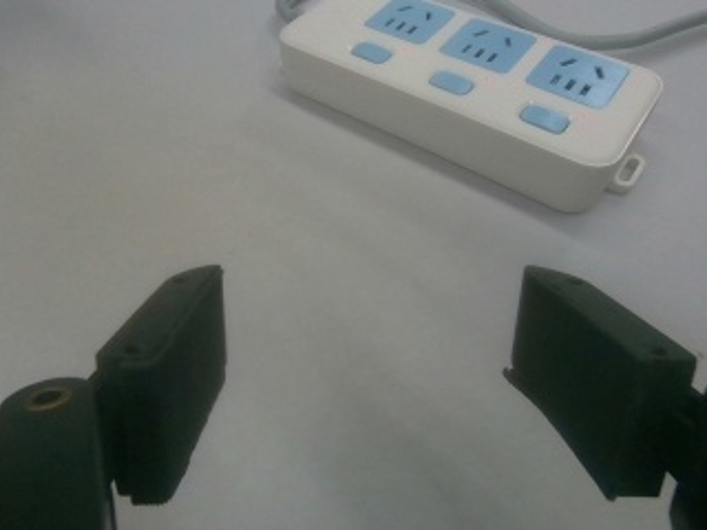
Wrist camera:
Measured from the camera, point (467, 272) sits behind point (537, 319) by 0.10 metres.
Measured from the camera, point (389, 186) sits behind point (593, 321) by 0.14 metres.
The distance of point (389, 186) from the power strip at (480, 100) is about 0.05 metres.
The estimated depth of the power strip at (480, 100) from the camera is 0.20 metres.
Seen from the camera, point (637, 182) lies at a depth of 0.21 metres.
The distance from the camera to point (507, 71) is 0.21 metres.
